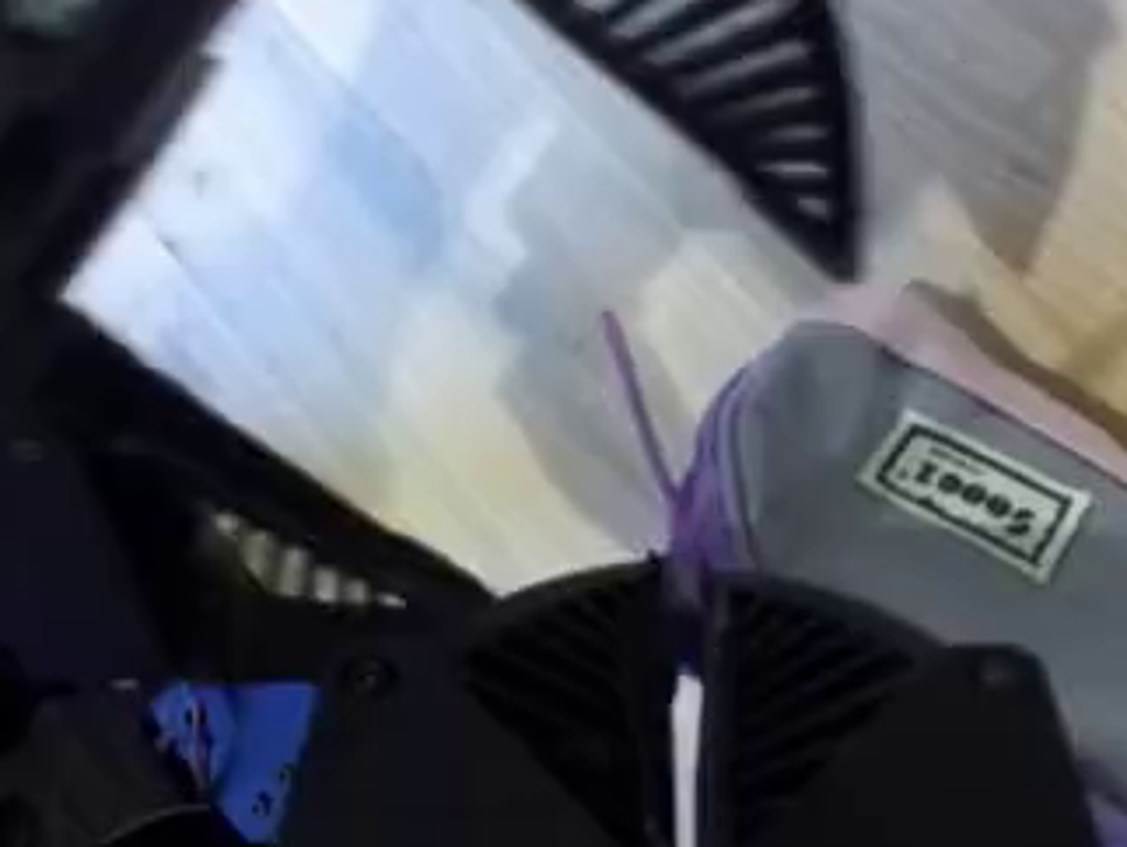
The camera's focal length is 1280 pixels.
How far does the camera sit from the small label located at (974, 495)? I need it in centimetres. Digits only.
24.0

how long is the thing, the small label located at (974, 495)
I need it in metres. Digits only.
0.039

